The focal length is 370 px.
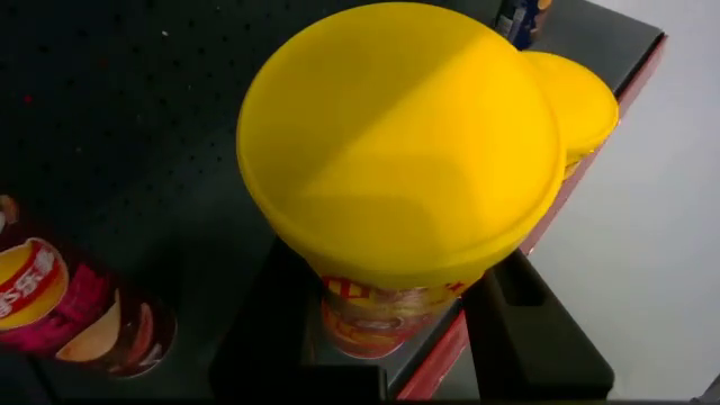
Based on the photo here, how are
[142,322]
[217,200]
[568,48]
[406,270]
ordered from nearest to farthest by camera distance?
1. [406,270]
2. [142,322]
3. [217,200]
4. [568,48]

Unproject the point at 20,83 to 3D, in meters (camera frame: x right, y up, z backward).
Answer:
(-0.225, 0.085, -0.241)

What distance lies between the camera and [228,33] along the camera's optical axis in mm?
329

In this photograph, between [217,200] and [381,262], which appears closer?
[381,262]

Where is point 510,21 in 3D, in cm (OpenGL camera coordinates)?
(20.8, 26.3, -50.5)

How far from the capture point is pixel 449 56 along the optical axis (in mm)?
75

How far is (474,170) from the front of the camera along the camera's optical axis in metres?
0.07

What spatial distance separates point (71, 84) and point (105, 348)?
18.7cm

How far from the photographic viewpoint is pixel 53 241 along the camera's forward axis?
187mm

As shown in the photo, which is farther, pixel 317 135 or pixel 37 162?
pixel 37 162

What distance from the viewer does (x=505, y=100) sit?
0.07 meters

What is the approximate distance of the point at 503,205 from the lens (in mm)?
64

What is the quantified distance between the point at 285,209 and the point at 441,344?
0.29m

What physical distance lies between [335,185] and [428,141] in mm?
19

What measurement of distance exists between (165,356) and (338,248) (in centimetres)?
31.1

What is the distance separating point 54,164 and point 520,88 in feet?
1.12

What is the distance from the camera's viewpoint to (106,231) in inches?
13.58

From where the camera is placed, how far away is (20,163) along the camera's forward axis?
266mm

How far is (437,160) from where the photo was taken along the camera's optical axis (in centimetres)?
6.6

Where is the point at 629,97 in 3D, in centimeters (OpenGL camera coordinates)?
(37.4, 15.9, -50.6)

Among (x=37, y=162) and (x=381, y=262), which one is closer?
(x=381, y=262)

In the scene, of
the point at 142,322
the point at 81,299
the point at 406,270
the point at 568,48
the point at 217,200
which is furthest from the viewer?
the point at 568,48
